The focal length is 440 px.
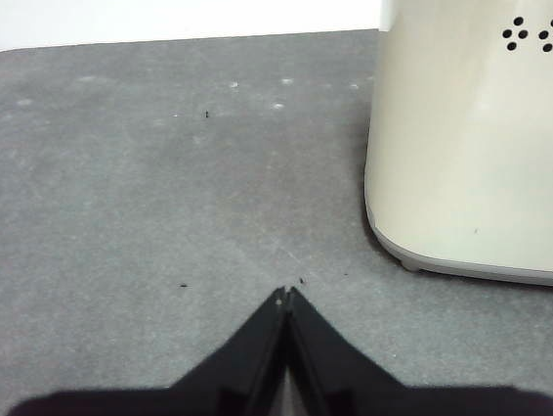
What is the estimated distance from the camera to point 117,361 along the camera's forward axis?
232mm

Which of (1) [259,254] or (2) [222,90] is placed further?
(2) [222,90]

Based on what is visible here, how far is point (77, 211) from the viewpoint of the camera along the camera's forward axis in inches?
13.30

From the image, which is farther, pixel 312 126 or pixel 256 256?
pixel 312 126

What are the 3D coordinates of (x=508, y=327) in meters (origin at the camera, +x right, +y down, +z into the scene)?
(0.125, 0.064, 0.238)

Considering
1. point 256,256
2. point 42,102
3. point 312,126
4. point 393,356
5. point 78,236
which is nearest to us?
point 393,356

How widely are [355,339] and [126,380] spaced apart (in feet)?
0.39

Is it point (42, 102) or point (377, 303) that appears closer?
point (377, 303)

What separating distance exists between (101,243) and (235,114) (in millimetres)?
214

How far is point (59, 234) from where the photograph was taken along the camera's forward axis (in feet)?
1.04

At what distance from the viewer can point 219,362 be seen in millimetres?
88

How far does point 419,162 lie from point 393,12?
72 mm

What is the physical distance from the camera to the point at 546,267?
234 millimetres

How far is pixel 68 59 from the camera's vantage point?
2.050 ft

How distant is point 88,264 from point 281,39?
0.49 metres

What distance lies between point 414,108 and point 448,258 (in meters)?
0.09

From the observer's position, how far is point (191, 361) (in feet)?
0.75

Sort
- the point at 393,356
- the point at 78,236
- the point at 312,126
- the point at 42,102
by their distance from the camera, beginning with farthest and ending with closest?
the point at 42,102 → the point at 312,126 → the point at 78,236 → the point at 393,356

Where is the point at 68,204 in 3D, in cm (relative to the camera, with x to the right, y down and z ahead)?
(-16.0, -0.3, 34.7)

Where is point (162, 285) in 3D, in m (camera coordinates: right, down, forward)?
(-0.070, 0.047, 0.273)

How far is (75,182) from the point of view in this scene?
37.0 cm

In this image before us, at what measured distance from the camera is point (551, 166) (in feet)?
0.65

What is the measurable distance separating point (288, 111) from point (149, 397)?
0.43 metres
